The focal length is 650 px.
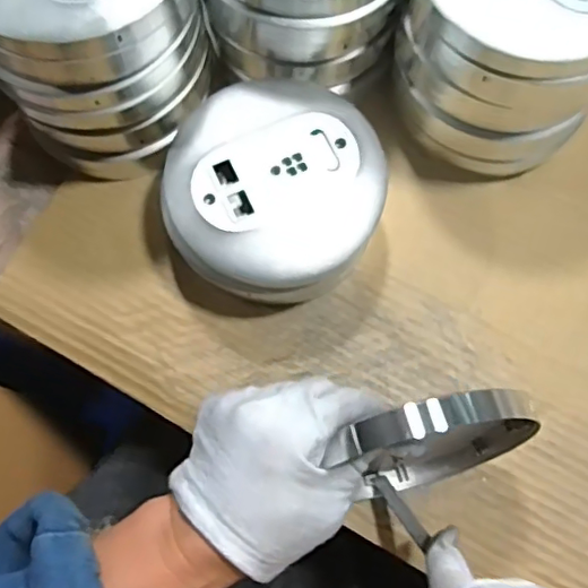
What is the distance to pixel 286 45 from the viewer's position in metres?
0.42

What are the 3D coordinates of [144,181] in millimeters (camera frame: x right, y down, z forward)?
(-107, -81, 457)

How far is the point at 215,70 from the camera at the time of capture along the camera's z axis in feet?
1.52

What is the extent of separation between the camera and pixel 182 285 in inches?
17.31

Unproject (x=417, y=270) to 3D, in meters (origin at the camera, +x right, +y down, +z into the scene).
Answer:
(0.085, -0.016, 0.447)

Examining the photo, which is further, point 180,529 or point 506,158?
point 506,158

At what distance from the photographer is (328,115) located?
401 mm

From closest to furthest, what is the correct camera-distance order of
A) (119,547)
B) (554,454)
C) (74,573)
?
(74,573)
(119,547)
(554,454)

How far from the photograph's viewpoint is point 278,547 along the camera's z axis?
11.84 inches

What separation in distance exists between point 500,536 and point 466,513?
0.02 metres

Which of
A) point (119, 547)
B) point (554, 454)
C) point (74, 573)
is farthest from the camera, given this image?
point (554, 454)

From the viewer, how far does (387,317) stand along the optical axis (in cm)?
43.8

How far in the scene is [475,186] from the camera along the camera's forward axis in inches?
18.15

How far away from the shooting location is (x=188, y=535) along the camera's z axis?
30.9 centimetres

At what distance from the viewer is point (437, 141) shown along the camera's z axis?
45.4 centimetres

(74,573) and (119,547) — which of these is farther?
(119,547)

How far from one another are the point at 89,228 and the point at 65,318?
0.214 feet

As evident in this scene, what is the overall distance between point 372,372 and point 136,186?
0.21 metres

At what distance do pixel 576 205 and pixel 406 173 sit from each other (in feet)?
0.40

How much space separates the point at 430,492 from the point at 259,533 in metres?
0.16

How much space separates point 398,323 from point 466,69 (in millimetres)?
166

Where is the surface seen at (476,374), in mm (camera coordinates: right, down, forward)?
(118, 52, 425)

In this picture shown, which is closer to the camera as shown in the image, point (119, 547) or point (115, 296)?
point (119, 547)
